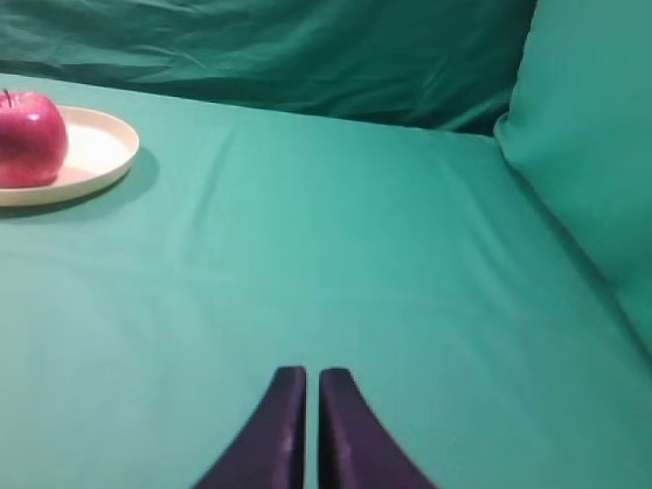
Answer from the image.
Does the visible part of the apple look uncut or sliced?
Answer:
The visible part of the apple looks uncut.
Can you tell me whether the spot at (50,132) or the spot at (75,428) is closer to the camera?
Answer:
the spot at (75,428)
Relative to the camera, is the spot at (521,420) farther off than the spot at (464,168)?
Answer:
no
Find out if the yellow plate at (101,152) is farther than 1100mm from the camera
Answer:
no
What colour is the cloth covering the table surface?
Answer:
Green
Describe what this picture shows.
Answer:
A red apple sits on a pale round plate at the left of a green cloth-covered surface, with two dark gripper fingers at the bottom edge.
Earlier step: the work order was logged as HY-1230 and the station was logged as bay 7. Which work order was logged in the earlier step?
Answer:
The work order logged was HY-1230.
